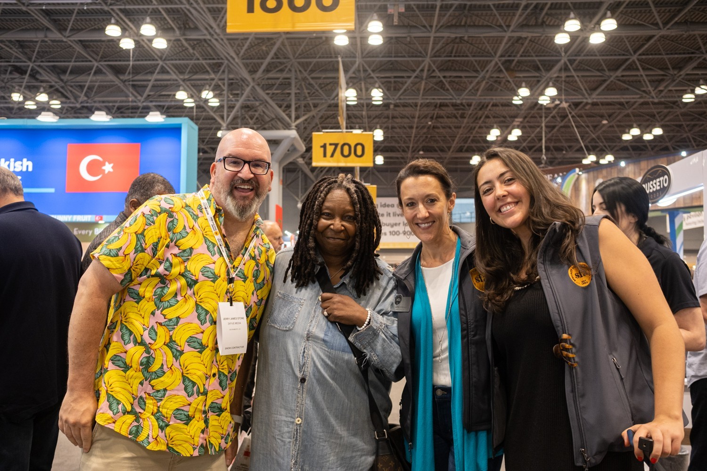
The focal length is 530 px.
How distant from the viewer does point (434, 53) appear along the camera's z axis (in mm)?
13836

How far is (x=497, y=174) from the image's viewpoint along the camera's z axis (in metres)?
1.86

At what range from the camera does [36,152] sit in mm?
6660

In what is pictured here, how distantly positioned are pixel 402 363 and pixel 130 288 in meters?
1.03

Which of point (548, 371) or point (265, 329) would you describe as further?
point (265, 329)

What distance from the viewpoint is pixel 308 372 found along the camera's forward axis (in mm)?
1882

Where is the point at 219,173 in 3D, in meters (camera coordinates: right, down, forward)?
(-0.53, -0.25, 2.08)

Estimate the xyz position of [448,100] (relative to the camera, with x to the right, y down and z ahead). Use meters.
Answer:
(2.80, -3.96, 15.51)

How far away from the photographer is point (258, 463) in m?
1.91

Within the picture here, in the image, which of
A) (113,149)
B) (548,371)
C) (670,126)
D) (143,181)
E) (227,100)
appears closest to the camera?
(548,371)

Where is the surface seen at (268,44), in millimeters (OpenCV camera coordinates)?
(-2116, -4754, 13164)

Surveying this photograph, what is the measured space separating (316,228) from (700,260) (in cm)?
219

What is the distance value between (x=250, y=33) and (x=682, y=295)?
37.7 ft

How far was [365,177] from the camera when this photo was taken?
25203mm

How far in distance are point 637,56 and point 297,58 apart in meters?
8.53

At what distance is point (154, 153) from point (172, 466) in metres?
5.44

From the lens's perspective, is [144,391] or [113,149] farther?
[113,149]

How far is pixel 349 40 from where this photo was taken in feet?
42.1

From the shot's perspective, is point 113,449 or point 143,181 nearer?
point 113,449

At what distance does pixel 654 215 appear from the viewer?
60.3 ft

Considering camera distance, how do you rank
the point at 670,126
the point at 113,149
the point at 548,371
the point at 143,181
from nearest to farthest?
the point at 548,371
the point at 143,181
the point at 113,149
the point at 670,126

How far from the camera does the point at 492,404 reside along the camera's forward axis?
182 centimetres

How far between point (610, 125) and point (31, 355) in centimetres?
2036
